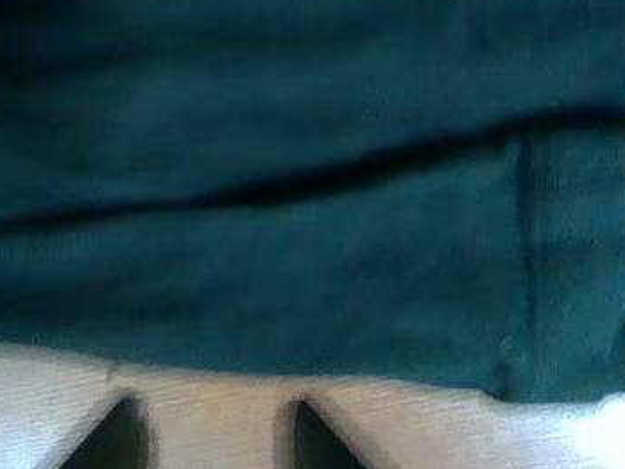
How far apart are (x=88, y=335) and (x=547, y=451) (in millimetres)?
150

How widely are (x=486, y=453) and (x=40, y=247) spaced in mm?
156

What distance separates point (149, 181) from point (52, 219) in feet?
0.11

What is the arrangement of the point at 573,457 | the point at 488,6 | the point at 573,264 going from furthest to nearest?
the point at 573,457 > the point at 573,264 > the point at 488,6

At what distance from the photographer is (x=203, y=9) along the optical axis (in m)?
0.15

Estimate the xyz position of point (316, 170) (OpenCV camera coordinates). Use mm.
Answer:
(0, -18, 167)

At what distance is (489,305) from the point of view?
179 mm

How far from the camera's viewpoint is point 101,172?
0.16 meters

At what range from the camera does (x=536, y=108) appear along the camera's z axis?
162mm

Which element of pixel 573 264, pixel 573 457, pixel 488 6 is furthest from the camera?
pixel 573 457

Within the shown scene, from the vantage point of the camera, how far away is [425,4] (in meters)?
0.15

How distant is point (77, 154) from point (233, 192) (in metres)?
0.05

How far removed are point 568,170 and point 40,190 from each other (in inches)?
5.88

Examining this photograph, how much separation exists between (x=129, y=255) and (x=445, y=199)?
0.09 m

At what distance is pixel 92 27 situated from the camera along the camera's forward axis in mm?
153

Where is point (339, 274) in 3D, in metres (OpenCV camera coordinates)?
(0.007, 0.012, 0.177)

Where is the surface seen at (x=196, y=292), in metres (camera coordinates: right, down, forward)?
(-0.037, 0.018, 0.179)

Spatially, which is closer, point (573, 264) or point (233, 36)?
point (233, 36)

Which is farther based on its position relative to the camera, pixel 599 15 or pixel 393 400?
pixel 393 400

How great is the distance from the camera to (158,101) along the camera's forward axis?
0.16m

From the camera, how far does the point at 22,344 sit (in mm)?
186

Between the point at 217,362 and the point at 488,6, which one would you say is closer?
the point at 488,6

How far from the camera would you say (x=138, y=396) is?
7.60 inches
